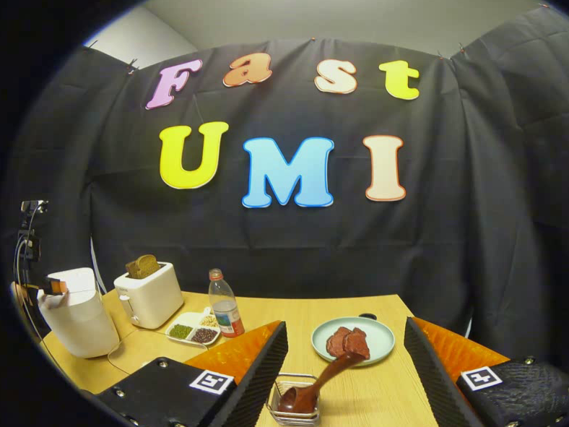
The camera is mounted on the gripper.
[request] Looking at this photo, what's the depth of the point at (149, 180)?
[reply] 94.9 cm
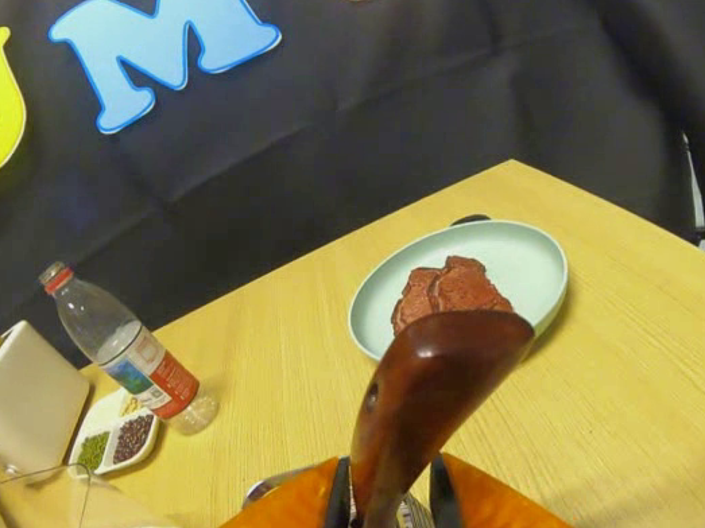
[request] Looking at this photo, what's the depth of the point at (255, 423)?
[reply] 36.4 cm
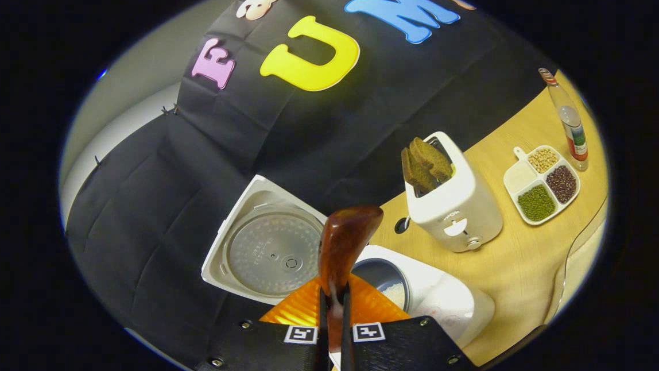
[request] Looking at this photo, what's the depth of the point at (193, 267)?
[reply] 67.0 cm
